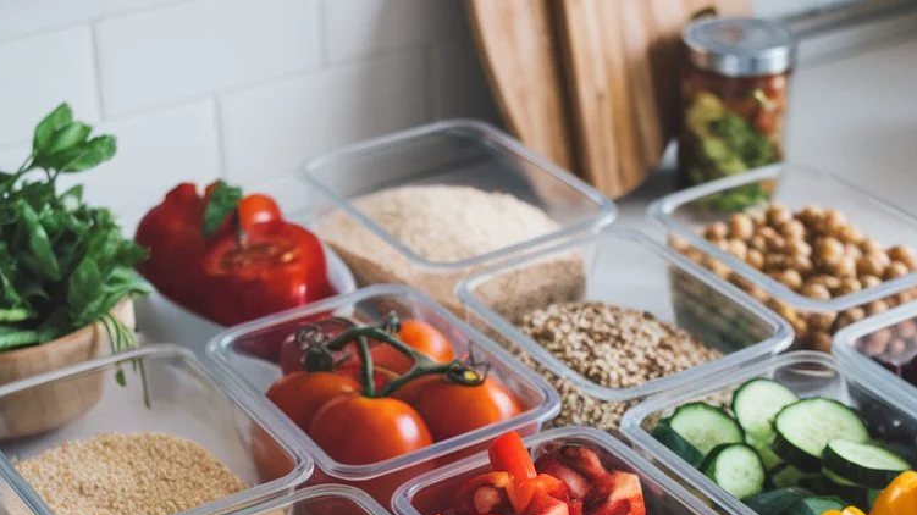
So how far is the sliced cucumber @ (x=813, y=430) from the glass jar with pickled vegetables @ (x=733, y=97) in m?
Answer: roughly 0.3 m
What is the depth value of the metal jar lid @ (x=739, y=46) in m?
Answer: roughly 1.5 m
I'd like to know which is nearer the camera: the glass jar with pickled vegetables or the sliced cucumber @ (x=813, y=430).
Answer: the sliced cucumber
